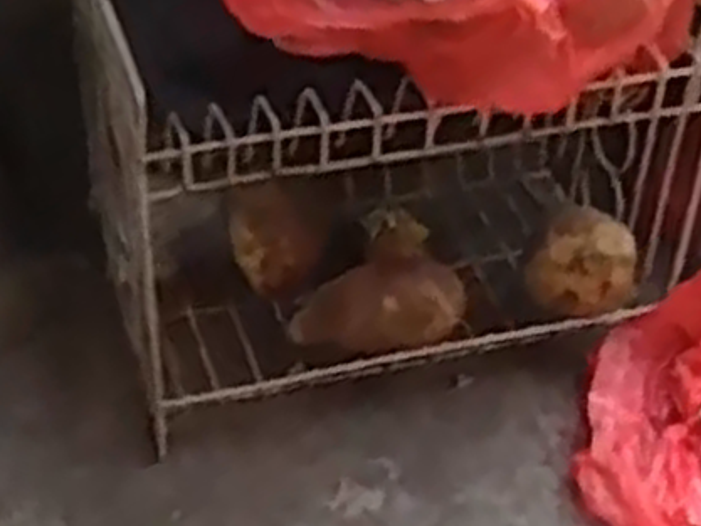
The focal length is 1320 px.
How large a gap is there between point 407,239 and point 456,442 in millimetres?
219

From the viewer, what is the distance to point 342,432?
1.00 metres

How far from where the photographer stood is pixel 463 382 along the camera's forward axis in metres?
1.03

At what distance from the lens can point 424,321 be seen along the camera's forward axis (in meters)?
0.96

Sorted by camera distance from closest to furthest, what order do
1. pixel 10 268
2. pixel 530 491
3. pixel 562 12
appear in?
pixel 562 12
pixel 530 491
pixel 10 268

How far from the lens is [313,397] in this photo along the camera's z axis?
3.337ft

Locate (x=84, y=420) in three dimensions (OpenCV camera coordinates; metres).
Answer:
(-0.197, 0.117, 0.985)

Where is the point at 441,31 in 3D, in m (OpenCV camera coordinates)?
(0.056, -0.142, 0.813)

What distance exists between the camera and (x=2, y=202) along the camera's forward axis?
1.14 meters

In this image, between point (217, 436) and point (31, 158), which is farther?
point (31, 158)

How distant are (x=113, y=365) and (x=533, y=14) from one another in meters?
0.44

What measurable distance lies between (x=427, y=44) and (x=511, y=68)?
0.06m

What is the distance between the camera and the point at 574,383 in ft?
3.35

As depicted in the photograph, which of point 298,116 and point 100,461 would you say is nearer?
point 298,116

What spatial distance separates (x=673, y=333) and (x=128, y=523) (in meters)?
0.43

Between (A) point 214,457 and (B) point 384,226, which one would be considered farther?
(B) point 384,226

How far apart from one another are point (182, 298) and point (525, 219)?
0.30 metres

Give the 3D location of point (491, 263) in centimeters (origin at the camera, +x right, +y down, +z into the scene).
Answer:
(11.8, 0.0, 110.4)

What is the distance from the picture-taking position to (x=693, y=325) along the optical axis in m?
1.00

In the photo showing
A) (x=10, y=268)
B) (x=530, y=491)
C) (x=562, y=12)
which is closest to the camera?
(x=562, y=12)

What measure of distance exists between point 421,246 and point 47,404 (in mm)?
341

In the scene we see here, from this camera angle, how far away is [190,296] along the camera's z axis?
1.04 meters

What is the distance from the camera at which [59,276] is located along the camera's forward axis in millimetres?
1095
